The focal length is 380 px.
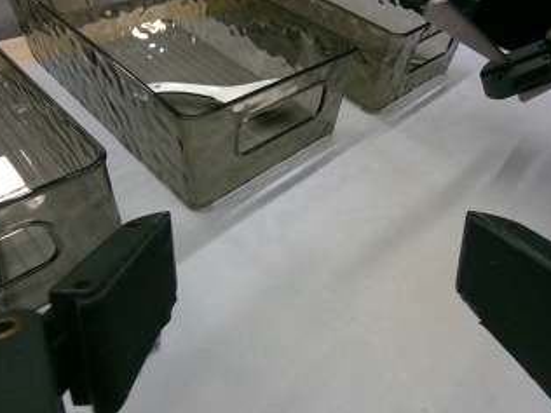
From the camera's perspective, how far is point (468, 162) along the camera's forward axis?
31.9 centimetres

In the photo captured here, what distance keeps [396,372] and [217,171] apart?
0.15 meters

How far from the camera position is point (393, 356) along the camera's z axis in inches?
7.98

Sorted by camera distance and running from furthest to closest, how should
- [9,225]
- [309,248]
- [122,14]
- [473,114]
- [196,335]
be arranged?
[122,14] > [473,114] > [309,248] > [196,335] > [9,225]

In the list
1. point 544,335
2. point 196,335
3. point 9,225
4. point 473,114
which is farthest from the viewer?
point 473,114

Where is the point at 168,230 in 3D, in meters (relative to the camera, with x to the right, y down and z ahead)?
(-0.026, 0.006, 0.094)

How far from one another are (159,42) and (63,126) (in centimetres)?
23.4

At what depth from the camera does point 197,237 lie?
0.795ft

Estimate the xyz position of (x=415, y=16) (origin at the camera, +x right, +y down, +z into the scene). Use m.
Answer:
(0.158, -0.214, 0.419)

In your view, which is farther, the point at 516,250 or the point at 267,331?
the point at 267,331

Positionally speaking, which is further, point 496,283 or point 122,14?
point 122,14

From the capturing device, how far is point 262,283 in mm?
225

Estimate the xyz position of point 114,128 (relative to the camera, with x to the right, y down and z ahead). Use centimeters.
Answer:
(-12.1, -5.9, 28.6)

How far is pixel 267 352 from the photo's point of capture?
0.20 metres

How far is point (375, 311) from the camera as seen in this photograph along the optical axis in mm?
219

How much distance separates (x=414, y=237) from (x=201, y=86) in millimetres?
213

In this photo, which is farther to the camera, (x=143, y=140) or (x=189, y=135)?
(x=143, y=140)

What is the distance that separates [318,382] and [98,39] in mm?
380

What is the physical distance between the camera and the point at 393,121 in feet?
1.15

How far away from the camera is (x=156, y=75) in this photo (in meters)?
0.35

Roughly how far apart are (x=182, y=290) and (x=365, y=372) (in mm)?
109

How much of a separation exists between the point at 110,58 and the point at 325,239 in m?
0.17

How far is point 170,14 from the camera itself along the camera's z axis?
42.4 cm
